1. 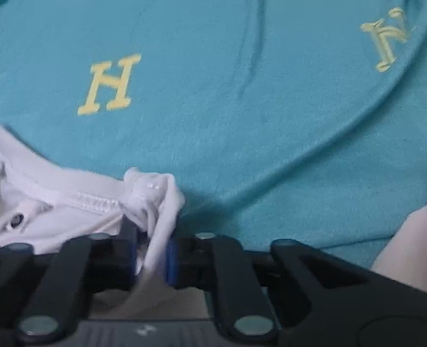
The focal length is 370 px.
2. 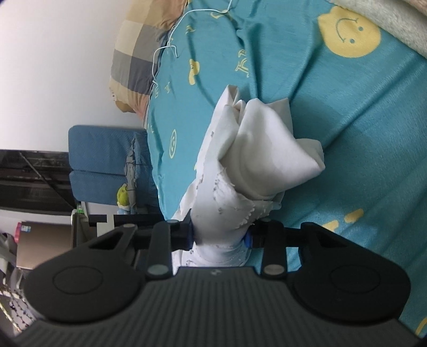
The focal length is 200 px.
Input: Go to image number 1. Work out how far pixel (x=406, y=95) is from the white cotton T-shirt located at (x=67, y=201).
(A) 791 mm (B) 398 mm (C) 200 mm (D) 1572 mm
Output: C
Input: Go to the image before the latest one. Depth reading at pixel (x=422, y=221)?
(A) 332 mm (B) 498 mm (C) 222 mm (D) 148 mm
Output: D
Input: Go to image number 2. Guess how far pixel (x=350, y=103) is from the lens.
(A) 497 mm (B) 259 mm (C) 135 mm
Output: C
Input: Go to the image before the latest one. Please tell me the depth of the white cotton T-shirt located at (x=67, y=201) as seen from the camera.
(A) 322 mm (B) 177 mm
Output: B
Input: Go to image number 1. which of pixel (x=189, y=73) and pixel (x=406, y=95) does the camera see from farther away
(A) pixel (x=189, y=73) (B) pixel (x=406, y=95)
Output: A
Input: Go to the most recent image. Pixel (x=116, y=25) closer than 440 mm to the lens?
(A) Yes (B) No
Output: B
